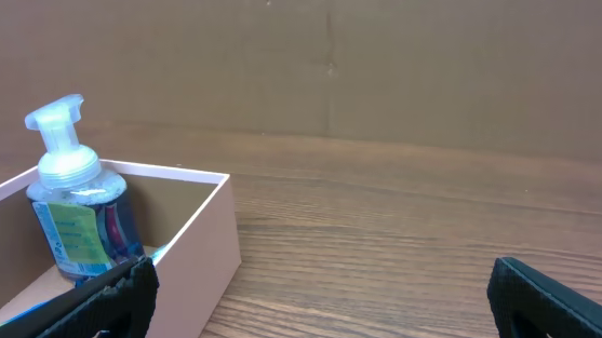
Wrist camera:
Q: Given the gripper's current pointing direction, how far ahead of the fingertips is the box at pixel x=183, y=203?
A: 21.3 cm
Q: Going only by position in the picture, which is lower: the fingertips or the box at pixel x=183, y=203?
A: the fingertips
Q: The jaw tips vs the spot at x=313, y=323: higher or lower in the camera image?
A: higher
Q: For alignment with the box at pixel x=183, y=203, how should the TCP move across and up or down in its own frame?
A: 13.1 cm to the left, 11.6 cm down
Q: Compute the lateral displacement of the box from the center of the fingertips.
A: 13.1 cm to the left
